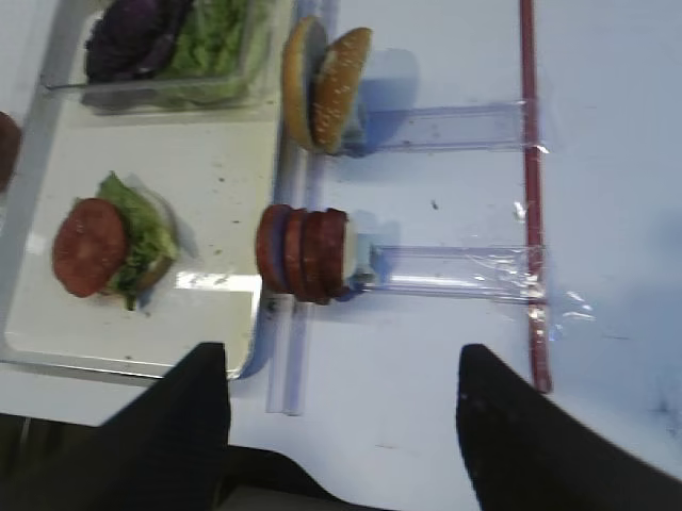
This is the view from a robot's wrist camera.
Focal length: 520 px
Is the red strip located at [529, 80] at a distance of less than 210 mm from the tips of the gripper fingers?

nope

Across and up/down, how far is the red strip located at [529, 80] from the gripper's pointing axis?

right 144 mm, up 40 mm

